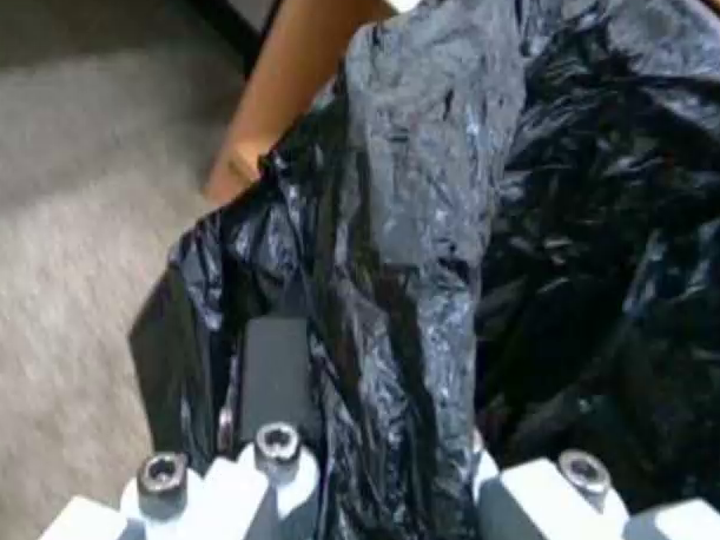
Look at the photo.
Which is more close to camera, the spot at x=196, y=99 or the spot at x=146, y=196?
In this photo, of the spot at x=196, y=99 and the spot at x=146, y=196, the one closer to the camera is the spot at x=146, y=196.
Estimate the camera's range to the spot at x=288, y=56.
The depth at the spot at x=288, y=56 is 691 millimetres.
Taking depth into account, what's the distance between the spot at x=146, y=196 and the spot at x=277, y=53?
Between the spot at x=146, y=196 and the spot at x=277, y=53, the distance is 197 millimetres.
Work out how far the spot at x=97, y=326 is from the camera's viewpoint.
The estimated depth of the spot at x=97, y=326 from the camera is 498 millimetres.
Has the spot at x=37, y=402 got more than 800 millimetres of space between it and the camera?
no
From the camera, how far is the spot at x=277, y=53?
The z-distance from the camera to the spot at x=277, y=53 is 671 millimetres.
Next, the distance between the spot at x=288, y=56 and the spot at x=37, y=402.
The actual distance between the spot at x=288, y=56 and the spot at x=37, y=402 is close to 418 millimetres.
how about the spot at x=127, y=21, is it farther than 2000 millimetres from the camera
no
